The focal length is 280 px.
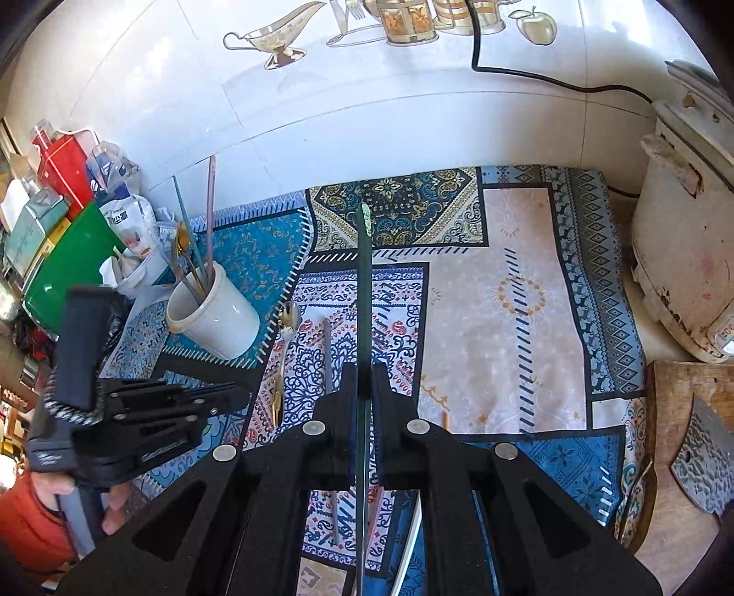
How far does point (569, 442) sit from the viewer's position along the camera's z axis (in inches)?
6.60

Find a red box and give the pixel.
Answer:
[62, 165]

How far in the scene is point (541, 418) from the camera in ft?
0.63

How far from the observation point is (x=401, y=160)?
326 mm

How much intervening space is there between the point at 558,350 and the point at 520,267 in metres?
0.11

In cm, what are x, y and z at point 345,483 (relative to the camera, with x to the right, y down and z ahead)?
(-0.4, 4.9, 6.6)

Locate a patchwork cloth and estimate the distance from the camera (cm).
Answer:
[519, 294], 26.7 cm

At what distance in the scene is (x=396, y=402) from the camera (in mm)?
92

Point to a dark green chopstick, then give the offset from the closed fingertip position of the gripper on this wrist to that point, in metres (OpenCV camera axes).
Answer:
(365, 294), offset (0.002, -0.041, -0.002)

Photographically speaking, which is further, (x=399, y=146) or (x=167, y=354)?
(x=167, y=354)

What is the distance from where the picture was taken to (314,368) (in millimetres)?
289

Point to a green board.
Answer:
[69, 271]

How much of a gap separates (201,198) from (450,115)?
43.0 cm

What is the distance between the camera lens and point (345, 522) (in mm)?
188

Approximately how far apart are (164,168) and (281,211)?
0.25 m

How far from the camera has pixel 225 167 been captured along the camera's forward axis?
0.37 metres

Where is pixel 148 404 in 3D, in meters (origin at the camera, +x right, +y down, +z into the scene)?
(-0.159, 0.076, 0.161)

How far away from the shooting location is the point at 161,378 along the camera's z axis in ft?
1.14

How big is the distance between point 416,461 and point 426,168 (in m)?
0.34

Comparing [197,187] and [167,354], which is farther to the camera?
[197,187]

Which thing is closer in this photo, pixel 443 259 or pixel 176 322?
pixel 176 322
